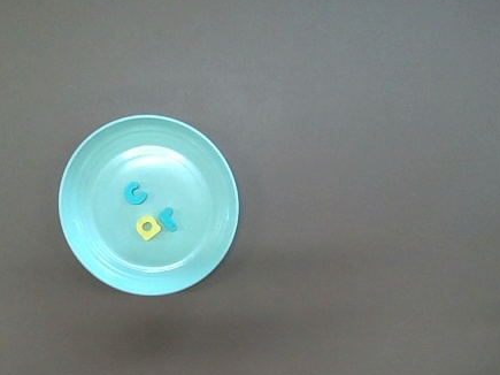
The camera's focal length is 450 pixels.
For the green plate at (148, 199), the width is 196 mm.
